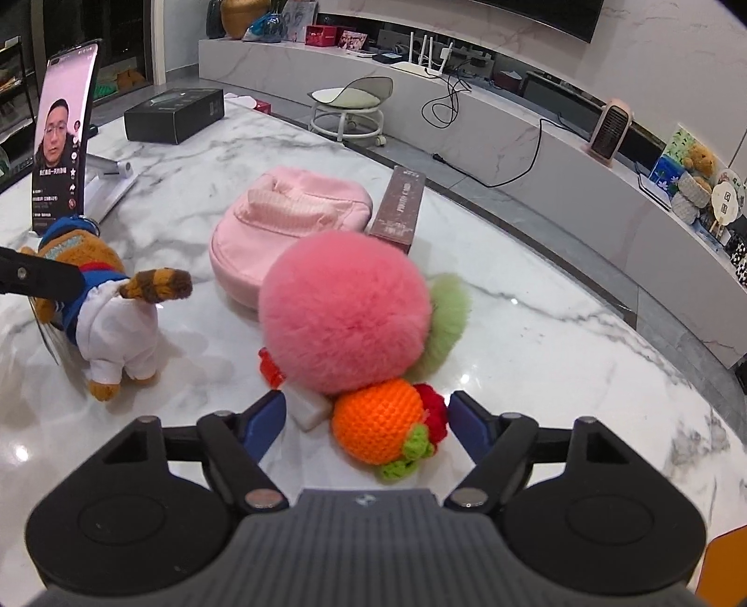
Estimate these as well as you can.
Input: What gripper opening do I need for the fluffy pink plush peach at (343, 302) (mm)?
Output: Roughly 77 mm.
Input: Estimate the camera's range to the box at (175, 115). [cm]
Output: 31 cm or so.
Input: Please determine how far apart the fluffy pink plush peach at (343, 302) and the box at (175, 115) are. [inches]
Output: The distance is about 14 in.
